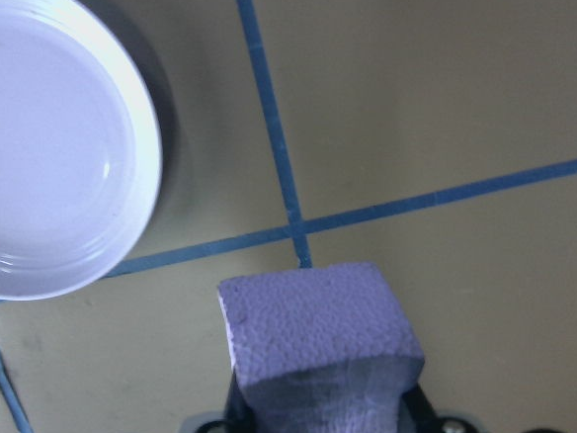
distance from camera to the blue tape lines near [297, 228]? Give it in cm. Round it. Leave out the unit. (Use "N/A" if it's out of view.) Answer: 32
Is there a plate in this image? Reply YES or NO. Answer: YES
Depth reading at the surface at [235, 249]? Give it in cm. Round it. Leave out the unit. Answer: 32
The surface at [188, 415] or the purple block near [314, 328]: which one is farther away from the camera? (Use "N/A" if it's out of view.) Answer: surface at [188, 415]
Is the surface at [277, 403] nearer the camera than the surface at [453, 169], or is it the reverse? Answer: surface at [277, 403]
